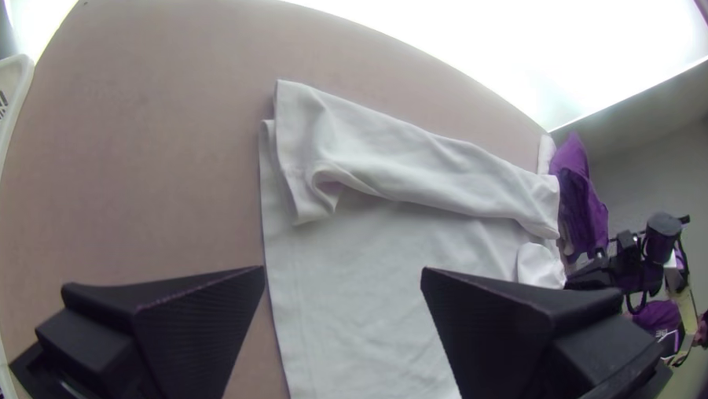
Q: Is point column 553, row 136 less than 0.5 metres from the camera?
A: Nope
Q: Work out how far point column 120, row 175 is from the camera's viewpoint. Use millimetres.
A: It's 157 millimetres away.
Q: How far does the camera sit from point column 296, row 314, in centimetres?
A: Approximately 20.5 centimetres.
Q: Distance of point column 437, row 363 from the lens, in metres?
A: I'd estimate 0.264 metres.
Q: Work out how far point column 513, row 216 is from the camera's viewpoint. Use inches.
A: 15.1 inches.
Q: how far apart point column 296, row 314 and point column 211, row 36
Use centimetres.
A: Around 29.3 centimetres, point to point.
